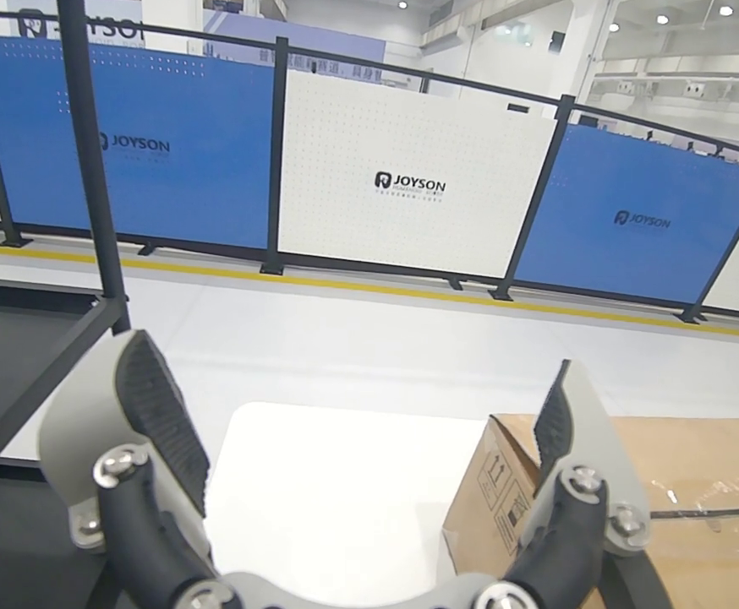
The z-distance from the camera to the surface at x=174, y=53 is 193cm.
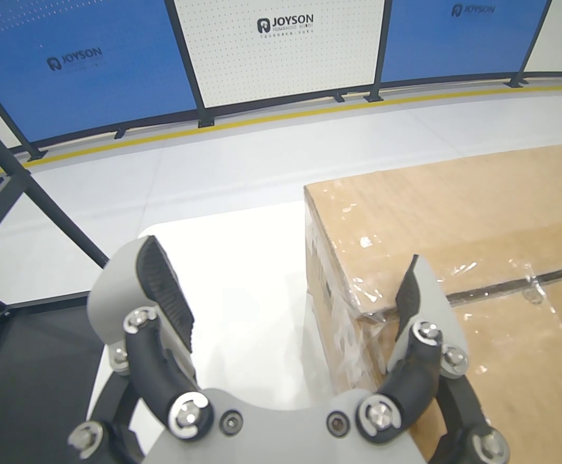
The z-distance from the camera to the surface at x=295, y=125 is 206cm.
